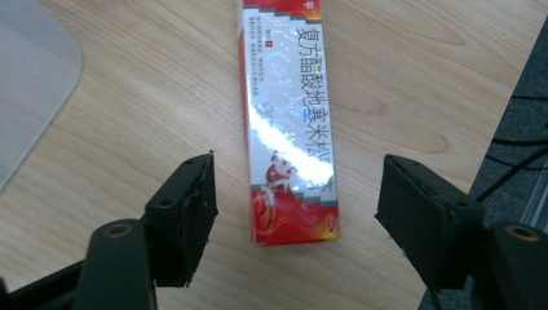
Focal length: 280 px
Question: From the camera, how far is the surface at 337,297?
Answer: 15 cm

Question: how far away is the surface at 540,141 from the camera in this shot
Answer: 75 cm

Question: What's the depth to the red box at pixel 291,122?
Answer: 13 cm

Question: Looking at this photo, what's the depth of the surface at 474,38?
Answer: 17 cm

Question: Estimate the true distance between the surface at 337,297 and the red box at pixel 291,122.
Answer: 10 cm

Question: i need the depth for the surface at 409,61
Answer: 16 cm

